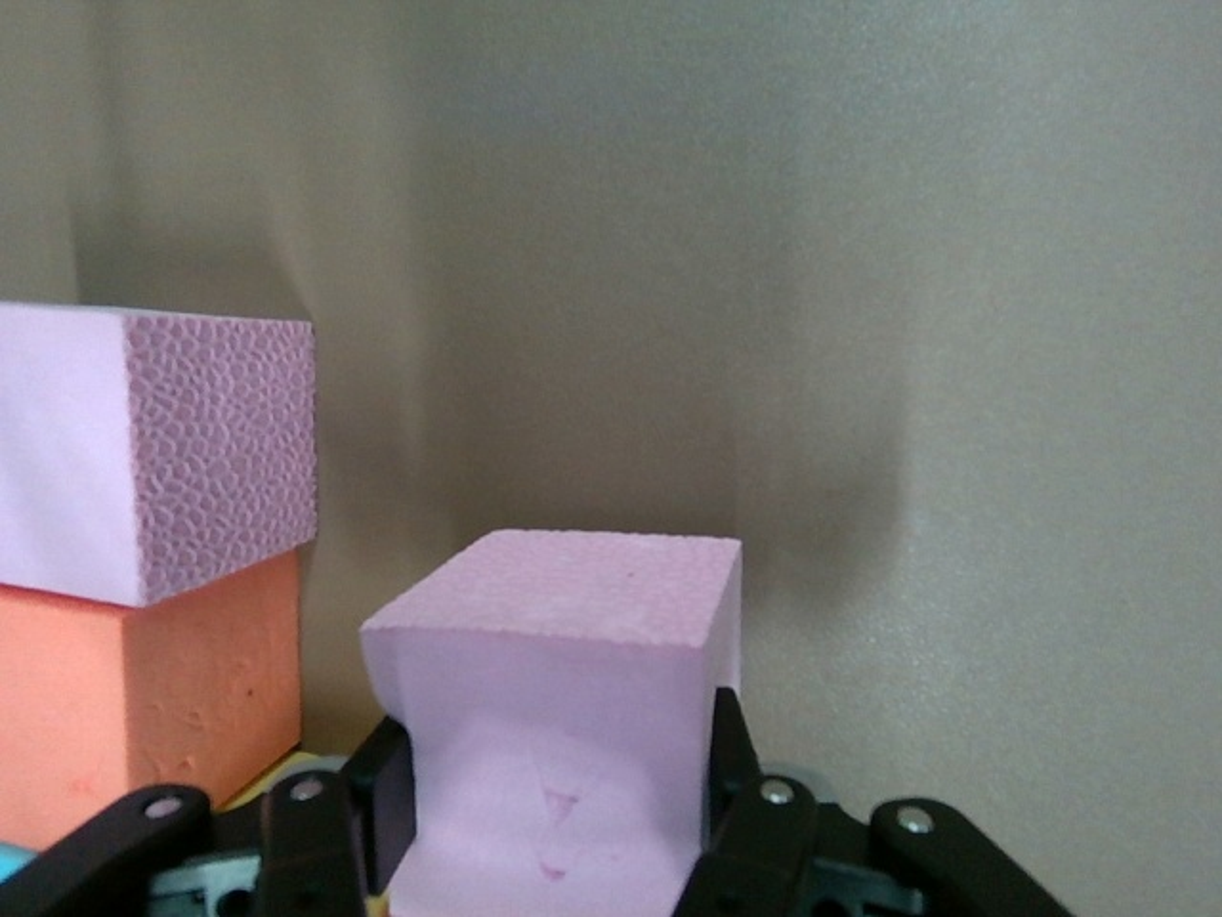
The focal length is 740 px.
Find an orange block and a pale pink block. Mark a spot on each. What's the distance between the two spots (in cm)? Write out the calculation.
Orange block: at (180, 688), depth: about 16.8 cm
Pale pink block: at (159, 428), depth: about 15.0 cm
Offset in the image plane: about 5.9 cm
Depth offset = 16.8 - 15.0 = 1.8 cm
Distance = sqrt(offset in the image plane^2 + depth offset^2) = sqrt(5.9^2 + 1.8^2) = 6.2 cm
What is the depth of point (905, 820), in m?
0.107
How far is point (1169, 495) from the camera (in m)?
0.156
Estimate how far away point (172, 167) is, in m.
0.198
